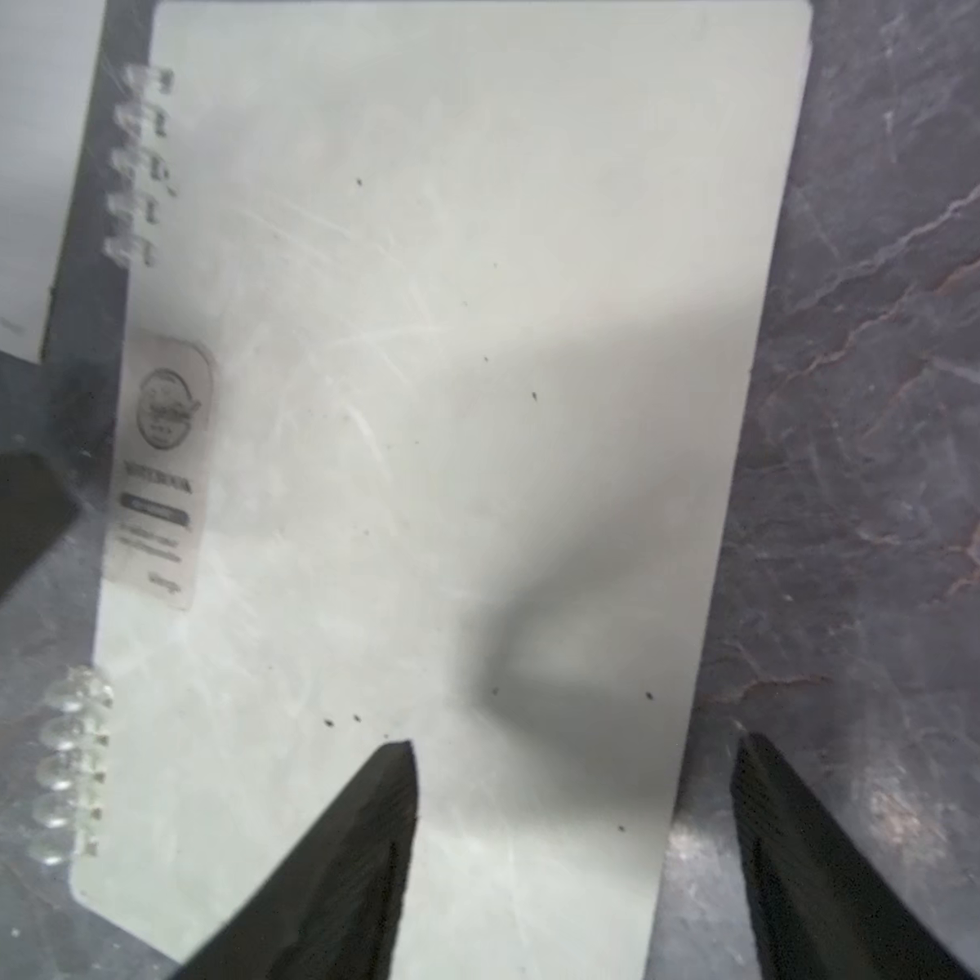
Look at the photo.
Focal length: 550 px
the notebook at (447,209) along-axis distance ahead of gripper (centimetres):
7
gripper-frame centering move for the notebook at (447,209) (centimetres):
3 left / 8 up
